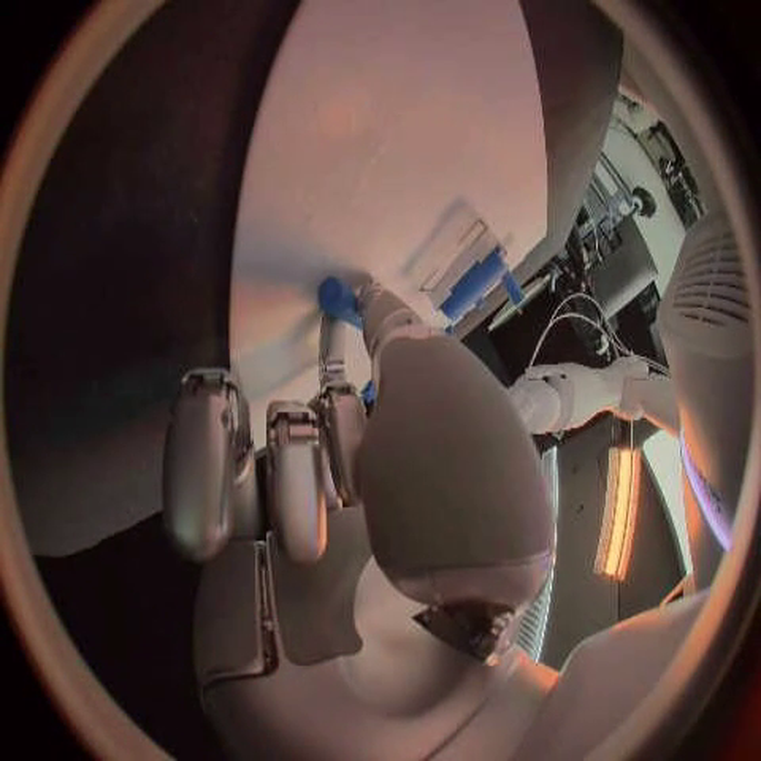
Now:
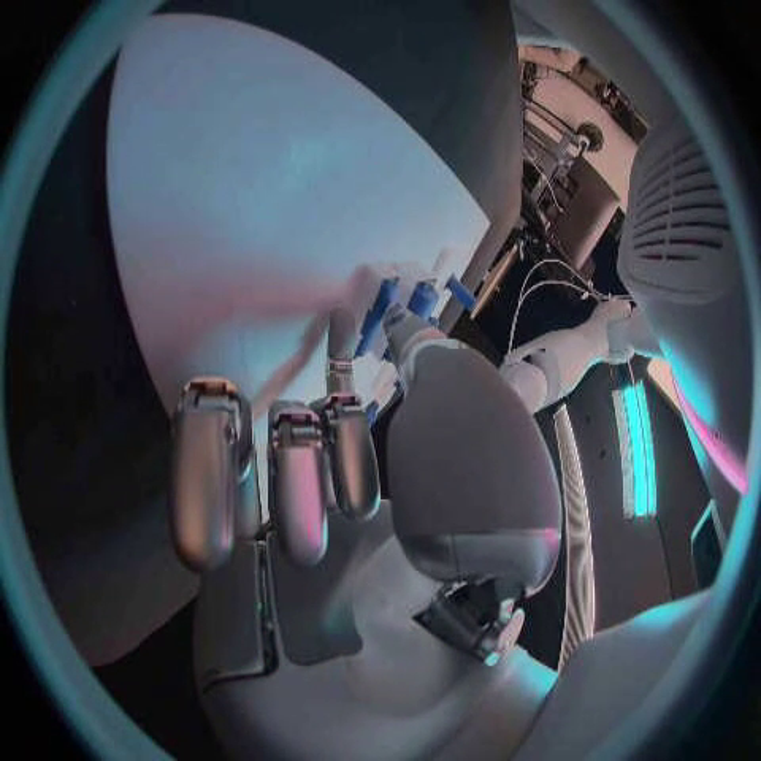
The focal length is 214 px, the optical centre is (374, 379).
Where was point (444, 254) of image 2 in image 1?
[510, 238]
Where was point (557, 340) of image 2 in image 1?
[577, 372]
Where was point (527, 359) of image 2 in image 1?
[546, 378]
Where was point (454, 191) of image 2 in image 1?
[539, 182]
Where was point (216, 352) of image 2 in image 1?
[323, 184]
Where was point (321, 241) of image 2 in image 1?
[451, 147]
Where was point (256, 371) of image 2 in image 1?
[341, 242]
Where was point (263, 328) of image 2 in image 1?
[373, 196]
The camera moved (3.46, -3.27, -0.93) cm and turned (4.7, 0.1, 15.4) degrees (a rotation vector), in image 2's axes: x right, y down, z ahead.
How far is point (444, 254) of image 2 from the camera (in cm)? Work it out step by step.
Same point in image 1: (510, 238)
Lens distortion: too large to triangulate
Estimated depth ≈ 19.7 cm
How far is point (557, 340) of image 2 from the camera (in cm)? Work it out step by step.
Same point in image 1: (577, 372)
Lens distortion: too large to triangulate
Estimated depth ≈ 34.0 cm
